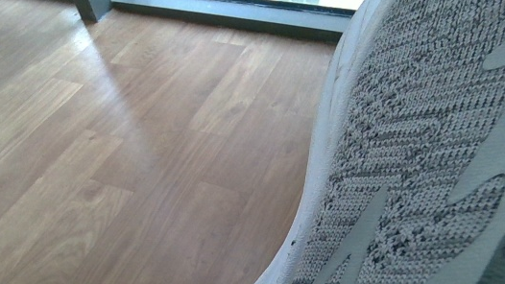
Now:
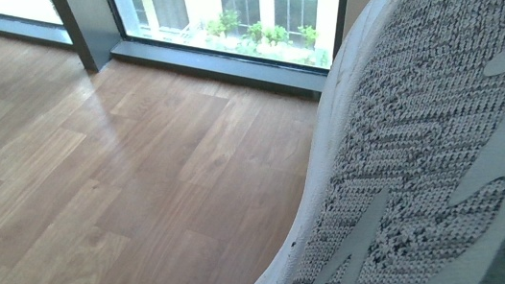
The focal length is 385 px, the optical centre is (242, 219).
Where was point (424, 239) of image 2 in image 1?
on the gripper
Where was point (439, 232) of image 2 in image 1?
on the gripper
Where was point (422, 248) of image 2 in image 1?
on the gripper
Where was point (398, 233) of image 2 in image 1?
on the gripper
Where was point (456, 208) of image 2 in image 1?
on the gripper
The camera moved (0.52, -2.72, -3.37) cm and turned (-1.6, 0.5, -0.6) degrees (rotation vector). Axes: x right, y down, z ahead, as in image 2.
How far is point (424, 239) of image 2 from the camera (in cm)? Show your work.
Match in image 1: it moves with the camera, so can't triangulate
Estimated depth ~ 7.0 cm
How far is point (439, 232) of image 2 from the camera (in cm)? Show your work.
Match in image 1: it moves with the camera, so can't triangulate
Estimated depth ~ 6.9 cm
